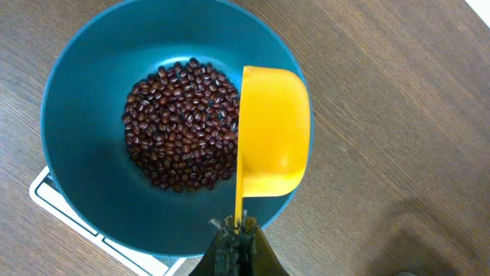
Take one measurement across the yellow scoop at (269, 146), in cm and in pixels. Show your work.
Real span ≈ 3.1 cm
Endpoints: (238, 145), (308, 148)
Span in the image = √((308 − 238)² + (148 − 145)²) = 70 px
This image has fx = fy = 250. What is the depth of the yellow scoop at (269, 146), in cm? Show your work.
Distance = focal length × real span / span in the image = 250 × 3.1 / 70 = 11.1 cm
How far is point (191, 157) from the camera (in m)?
0.215
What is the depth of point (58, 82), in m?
0.149
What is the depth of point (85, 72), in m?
0.164
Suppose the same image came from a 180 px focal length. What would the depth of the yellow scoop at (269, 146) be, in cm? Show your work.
Distance = focal length × real span / span in the image = 180 × 3.1 / 70 = 8.0 cm
